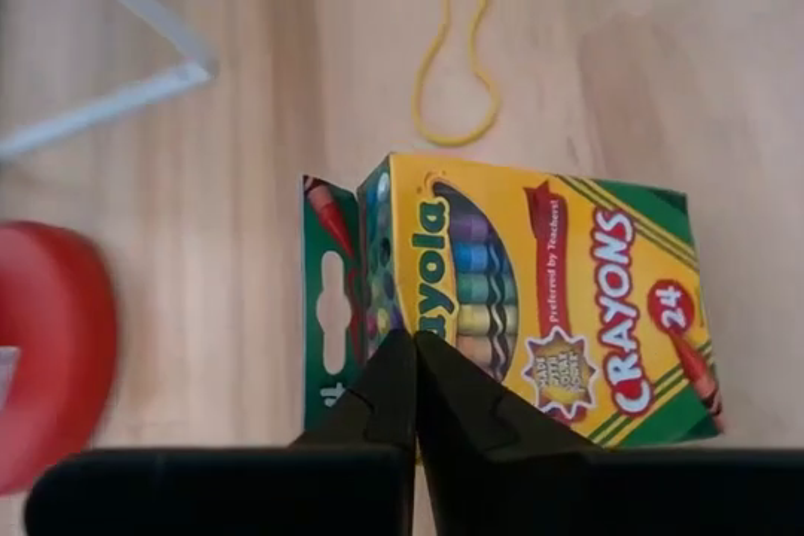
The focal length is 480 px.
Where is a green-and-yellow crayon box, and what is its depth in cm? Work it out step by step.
Position in the image: (533, 262)
Endpoints: (305, 286), (705, 314)
Apparent size = √((705 − 305)² + (314 − 286)²) = 401 px
Physical size ≈ 11.0 cm
Distance = focal length × physical size ÷ apparent size = 480 × 11.0 ÷ 401 = 13.2 cm
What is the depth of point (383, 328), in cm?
11.5
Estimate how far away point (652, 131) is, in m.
0.171
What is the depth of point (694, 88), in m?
0.168
